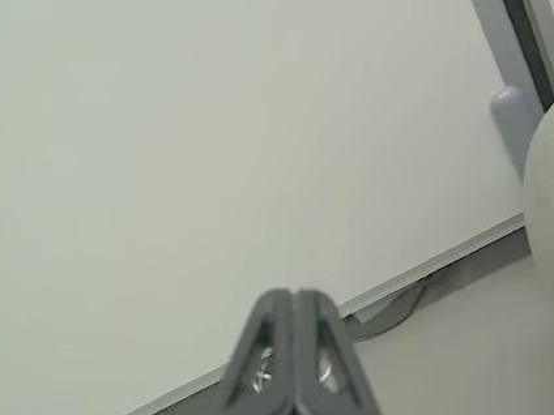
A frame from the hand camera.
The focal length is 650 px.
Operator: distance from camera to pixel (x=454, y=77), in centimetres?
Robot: 73.3 centimetres
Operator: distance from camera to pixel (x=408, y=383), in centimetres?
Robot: 78.6 centimetres
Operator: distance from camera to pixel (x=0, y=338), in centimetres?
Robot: 84.5 centimetres
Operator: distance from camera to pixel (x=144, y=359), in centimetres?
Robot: 87.3 centimetres
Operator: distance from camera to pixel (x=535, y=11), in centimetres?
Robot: 70.8 centimetres
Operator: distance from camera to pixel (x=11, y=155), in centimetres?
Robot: 74.3 centimetres
